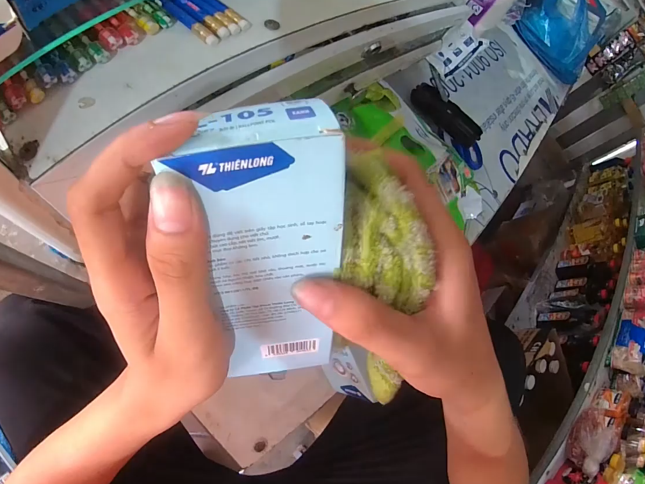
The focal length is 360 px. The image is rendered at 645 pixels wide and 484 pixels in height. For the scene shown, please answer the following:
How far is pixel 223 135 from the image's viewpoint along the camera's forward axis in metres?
0.110

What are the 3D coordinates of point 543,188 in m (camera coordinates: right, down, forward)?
(1.289, -0.332, 1.755)

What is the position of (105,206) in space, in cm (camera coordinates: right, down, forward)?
(-7.0, -1.3, 10.2)

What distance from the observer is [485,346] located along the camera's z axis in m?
0.179

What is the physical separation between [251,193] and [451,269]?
0.100m

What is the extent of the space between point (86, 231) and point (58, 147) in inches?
2.93

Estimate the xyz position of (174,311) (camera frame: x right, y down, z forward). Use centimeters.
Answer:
(-5.4, 2.6, 12.3)

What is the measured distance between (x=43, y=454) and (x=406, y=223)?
0.910ft

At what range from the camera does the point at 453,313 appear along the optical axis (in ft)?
0.533

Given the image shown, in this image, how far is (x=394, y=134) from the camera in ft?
1.250

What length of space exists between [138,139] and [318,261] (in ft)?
0.278

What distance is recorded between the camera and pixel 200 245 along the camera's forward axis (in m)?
0.118

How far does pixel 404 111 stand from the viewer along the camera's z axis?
40.6cm

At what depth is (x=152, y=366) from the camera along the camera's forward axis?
0.434 feet

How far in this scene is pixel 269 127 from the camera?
0.112m

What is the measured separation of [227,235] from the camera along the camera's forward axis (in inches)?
5.13
